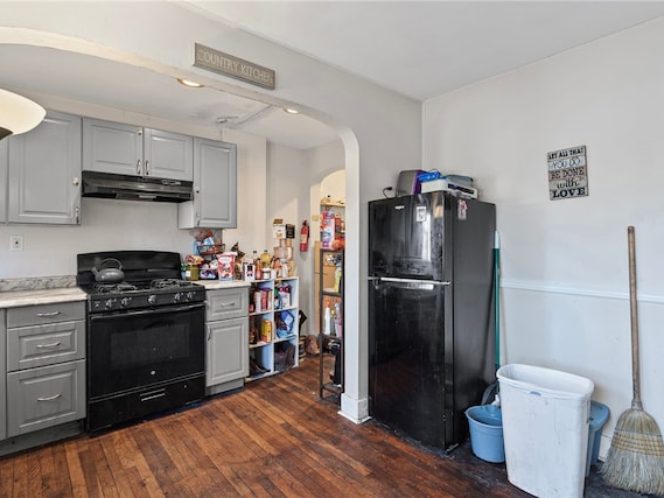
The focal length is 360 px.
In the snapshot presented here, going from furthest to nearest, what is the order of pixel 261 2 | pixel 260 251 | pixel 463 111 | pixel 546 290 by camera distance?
1. pixel 260 251
2. pixel 463 111
3. pixel 546 290
4. pixel 261 2

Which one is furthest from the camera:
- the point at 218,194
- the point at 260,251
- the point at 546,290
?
the point at 260,251

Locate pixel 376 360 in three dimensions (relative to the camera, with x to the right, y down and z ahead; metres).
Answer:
(0.32, 0.81, 2.62)

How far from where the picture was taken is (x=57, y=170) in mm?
2648

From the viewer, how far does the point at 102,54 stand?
1.72m

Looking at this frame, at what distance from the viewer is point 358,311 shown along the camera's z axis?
2.66m

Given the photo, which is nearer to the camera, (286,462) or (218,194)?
(286,462)

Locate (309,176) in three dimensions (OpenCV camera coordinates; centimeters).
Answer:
(-28, -90, 454)

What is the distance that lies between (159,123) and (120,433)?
2592 mm

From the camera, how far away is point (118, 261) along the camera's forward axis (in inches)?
123

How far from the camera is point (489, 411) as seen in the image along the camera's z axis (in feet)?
7.72

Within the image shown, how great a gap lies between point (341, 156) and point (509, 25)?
7.30 feet

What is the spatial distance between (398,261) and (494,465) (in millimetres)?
1307

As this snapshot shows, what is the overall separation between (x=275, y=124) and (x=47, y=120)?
6.00 feet

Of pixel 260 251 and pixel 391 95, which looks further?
pixel 260 251

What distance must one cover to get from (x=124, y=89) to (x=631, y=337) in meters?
3.71

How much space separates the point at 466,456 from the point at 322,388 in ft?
4.03

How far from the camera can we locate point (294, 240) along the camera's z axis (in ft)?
14.6

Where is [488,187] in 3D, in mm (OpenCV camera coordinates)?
(1155, -457, 2701)

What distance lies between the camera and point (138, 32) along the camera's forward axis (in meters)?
1.71

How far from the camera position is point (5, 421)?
2.15 m

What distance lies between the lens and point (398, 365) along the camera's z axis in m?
2.45

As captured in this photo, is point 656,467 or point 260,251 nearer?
point 656,467
